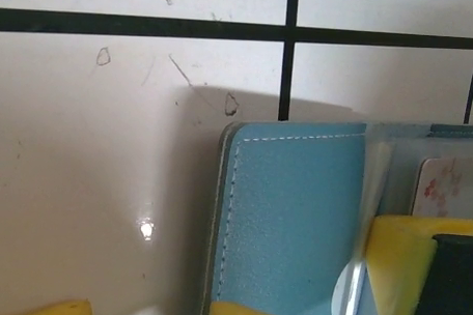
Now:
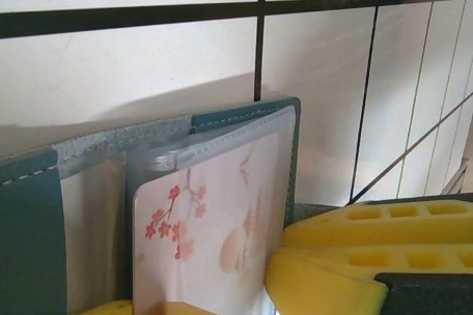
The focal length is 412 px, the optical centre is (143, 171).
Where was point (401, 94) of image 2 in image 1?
out of view
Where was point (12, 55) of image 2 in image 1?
[340, 54]
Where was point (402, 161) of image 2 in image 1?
out of view
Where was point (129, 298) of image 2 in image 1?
on the gripper
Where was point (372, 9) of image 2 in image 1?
out of view
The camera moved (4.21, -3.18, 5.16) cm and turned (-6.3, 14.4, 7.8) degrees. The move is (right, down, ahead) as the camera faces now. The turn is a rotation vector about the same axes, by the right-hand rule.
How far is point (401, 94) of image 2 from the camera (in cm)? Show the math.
Same point in image 1: out of view, so can't triangulate
Depth ≈ 24.4 cm
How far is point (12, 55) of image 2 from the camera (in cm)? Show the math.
Same point in image 1: (340, 54)
Lens distortion: small
With the camera's turn undone = (340, 54) rotated by (6.3, -14.4, -7.8) degrees = (210, -4)
Disparity in x = 210 − 12 = 198 px
Pixels from centre = 210 − 143 = 67 px
Depth = (focal length × move right − pixels from centre × move ahead) ÷ disparity = (412 × 4.21 − 67 × 5.16) ÷ 198 = (1734.52 − 345.72) ÷ 198 = 1388.8 ÷ 198 = 7.0 cm
